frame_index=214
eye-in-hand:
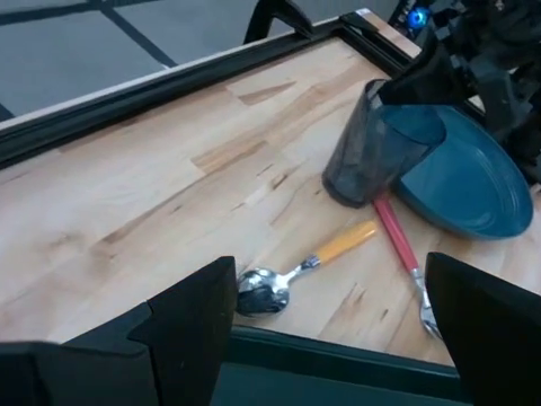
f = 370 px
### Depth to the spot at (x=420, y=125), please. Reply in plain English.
In this image, the depth of the spot at (x=420, y=125) is roughly 35.8 centimeters.

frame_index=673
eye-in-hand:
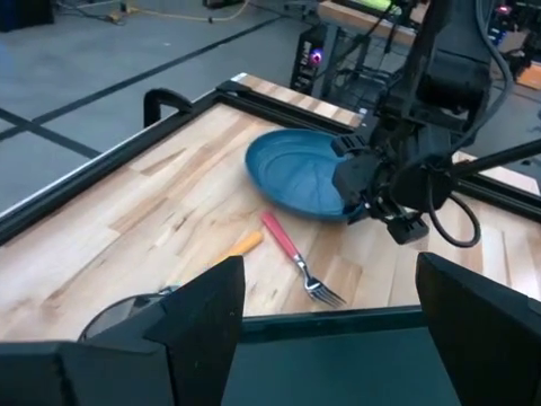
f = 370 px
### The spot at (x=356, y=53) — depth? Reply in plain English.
The spot at (x=356, y=53) appears at a camera distance of 304.7 centimeters.

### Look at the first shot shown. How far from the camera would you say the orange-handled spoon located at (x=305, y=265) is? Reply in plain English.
Measured from the camera, the orange-handled spoon located at (x=305, y=265) is 32.9 centimeters away.

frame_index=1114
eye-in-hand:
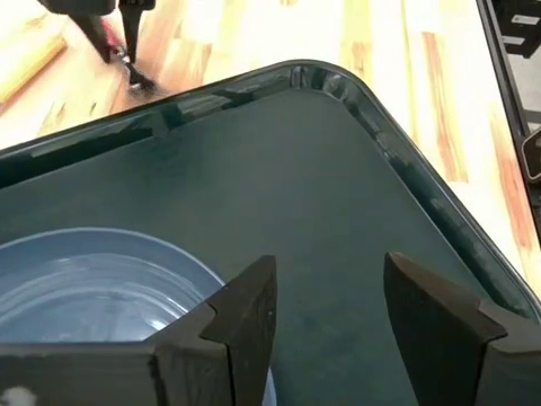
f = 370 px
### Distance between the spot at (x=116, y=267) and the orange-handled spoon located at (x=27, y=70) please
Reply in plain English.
In the real scene, the spot at (x=116, y=267) and the orange-handled spoon located at (x=27, y=70) are separated by 24.0 centimeters, point to point.

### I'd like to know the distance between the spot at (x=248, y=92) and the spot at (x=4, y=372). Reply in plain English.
Going straight from the spot at (x=248, y=92) to the spot at (x=4, y=372) covers 34.4 centimeters.

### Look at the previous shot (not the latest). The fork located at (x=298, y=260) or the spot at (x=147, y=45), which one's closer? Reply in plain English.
Of the fork located at (x=298, y=260) and the spot at (x=147, y=45), the one nearer the lens is the fork located at (x=298, y=260).

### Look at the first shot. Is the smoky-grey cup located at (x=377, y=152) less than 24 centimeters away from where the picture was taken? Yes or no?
no

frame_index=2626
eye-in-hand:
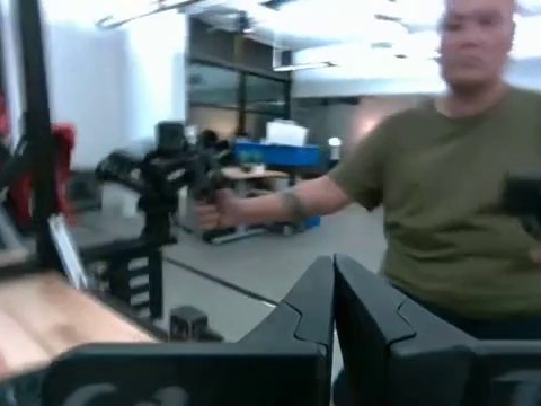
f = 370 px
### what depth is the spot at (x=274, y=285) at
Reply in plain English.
The depth of the spot at (x=274, y=285) is 291.7 centimeters.

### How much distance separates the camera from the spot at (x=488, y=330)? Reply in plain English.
The depth of the spot at (x=488, y=330) is 64.6 centimeters.

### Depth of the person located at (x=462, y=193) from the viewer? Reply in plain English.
The photo places the person located at (x=462, y=193) at a depth of 63.7 centimeters.

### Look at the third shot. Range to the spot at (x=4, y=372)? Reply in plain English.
The distance from the camera to the spot at (x=4, y=372) is 3.8 centimeters.

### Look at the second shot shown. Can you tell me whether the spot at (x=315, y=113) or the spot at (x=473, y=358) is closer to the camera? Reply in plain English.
Of the two, the spot at (x=315, y=113) and the spot at (x=473, y=358), the one nearest the camera is the spot at (x=473, y=358).

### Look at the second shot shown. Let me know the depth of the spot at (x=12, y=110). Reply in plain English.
Relative to the camera, the spot at (x=12, y=110) sits at a depth of 218.0 centimeters.

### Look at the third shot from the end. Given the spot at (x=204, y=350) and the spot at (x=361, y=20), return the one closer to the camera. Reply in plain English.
Checking the spot at (x=204, y=350) against the spot at (x=361, y=20), the one with less depth is the spot at (x=204, y=350).

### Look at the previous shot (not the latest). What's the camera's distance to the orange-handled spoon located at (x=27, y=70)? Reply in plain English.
The z-distance from the camera to the orange-handled spoon located at (x=27, y=70) is 37.0 centimeters.

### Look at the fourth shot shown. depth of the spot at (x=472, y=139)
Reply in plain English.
The distance from the camera to the spot at (x=472, y=139) is 63.0 centimeters.

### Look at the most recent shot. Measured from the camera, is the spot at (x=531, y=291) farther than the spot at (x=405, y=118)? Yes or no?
no

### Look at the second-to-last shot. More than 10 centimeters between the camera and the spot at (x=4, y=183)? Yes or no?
yes

